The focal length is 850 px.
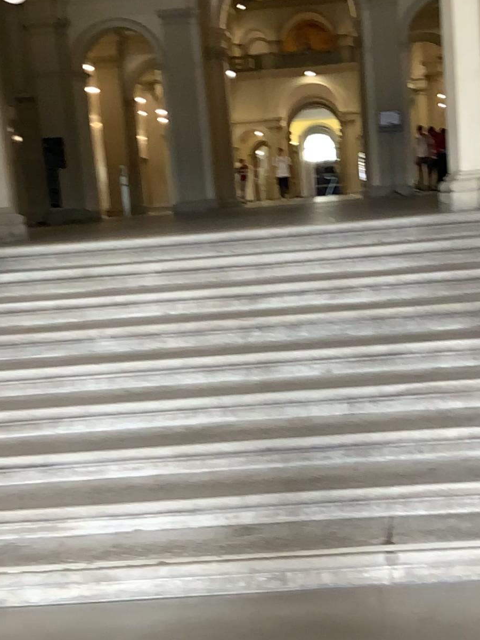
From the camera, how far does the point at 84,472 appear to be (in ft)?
12.9

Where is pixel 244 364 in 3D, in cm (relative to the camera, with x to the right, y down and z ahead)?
(3, 24, 457)

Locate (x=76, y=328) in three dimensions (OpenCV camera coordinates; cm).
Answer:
(-94, 5, 502)

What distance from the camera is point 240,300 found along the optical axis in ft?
16.4

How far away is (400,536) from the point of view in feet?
11.3

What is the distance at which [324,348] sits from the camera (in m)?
4.53

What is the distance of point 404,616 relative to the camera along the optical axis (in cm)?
307

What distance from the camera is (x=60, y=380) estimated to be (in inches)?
181

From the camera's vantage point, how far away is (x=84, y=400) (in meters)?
4.45

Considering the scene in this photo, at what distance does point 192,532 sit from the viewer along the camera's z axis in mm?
3621

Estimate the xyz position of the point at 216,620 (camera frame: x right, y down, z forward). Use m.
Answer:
(-0.08, 1.10, 3.19)

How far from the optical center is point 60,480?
12.8 feet
